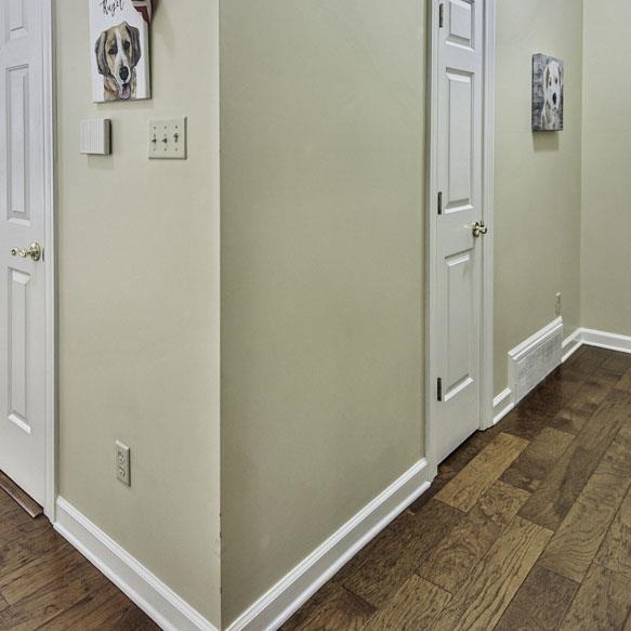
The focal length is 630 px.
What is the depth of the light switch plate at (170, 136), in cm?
159.5
